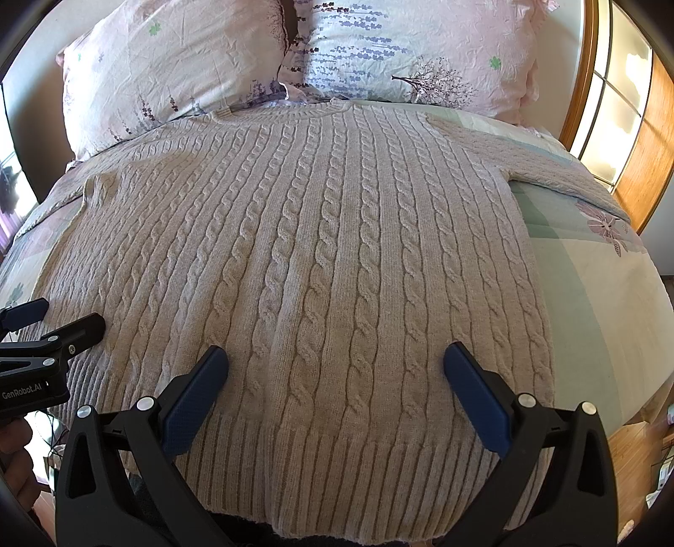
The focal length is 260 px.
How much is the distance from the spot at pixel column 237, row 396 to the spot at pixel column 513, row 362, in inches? 6.0 in
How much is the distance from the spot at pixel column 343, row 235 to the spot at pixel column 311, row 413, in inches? 4.4 in
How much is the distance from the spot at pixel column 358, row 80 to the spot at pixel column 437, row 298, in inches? 13.7 in
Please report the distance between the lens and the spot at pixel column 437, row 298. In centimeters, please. 14.6 cm
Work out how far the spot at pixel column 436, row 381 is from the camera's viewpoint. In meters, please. 0.118 m
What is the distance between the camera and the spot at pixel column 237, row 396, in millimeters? 113 mm
